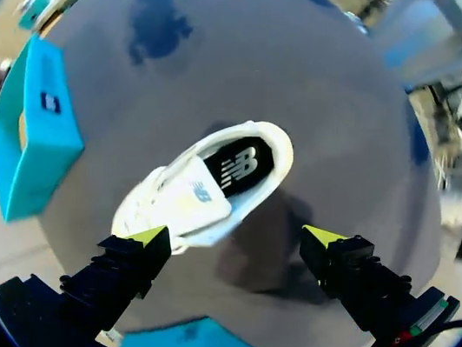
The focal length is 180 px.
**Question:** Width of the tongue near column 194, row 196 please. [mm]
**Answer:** 56 millimetres

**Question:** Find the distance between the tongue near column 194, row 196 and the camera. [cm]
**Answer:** 16.9 centimetres

